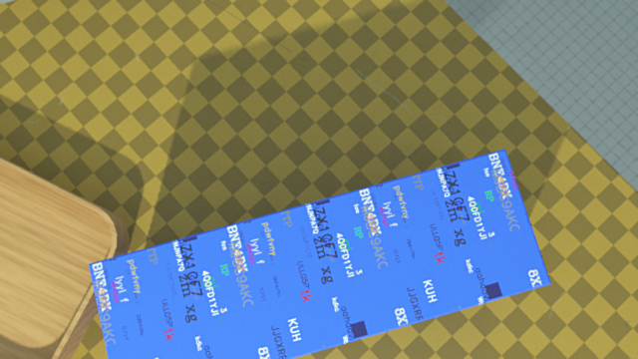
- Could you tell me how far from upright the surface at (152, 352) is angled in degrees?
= 90
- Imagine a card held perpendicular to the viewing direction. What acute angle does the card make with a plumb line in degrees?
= 80
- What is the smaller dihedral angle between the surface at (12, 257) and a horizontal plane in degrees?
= 0
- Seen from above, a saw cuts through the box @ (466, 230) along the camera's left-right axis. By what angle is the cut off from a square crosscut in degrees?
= 75
